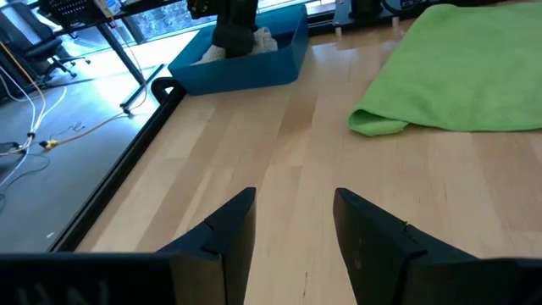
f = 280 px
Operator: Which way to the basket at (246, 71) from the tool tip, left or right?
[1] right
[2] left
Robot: [2] left
